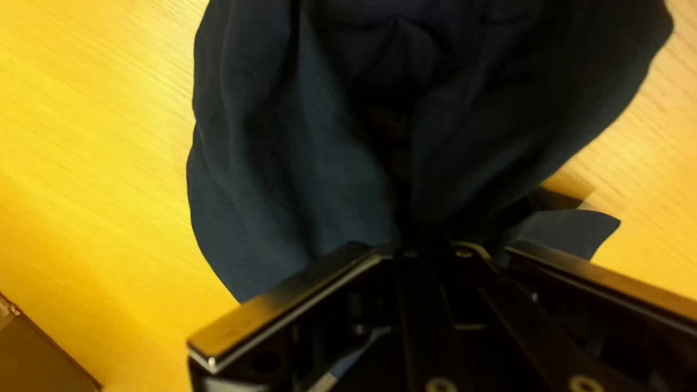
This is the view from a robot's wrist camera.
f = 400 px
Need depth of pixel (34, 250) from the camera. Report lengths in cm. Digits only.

40

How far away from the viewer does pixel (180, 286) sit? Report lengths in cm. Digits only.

40

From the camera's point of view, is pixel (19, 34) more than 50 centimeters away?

Nope

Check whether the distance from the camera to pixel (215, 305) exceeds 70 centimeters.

Nope

